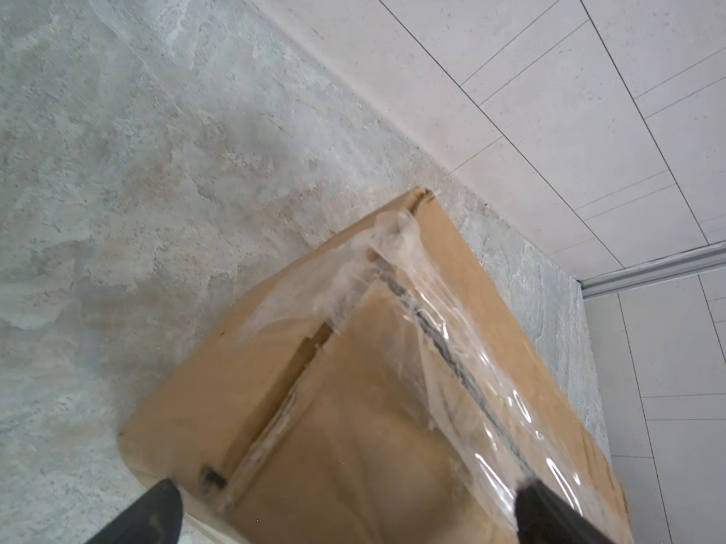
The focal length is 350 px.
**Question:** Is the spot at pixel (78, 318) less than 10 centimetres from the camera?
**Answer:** no

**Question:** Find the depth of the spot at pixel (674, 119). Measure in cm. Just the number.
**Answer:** 45.1

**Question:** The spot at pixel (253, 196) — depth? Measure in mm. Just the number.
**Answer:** 277

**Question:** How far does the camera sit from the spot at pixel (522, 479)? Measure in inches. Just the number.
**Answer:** 4.6

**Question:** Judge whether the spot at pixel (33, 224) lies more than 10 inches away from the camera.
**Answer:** no

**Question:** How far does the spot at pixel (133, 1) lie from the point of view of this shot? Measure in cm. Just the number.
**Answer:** 25.9

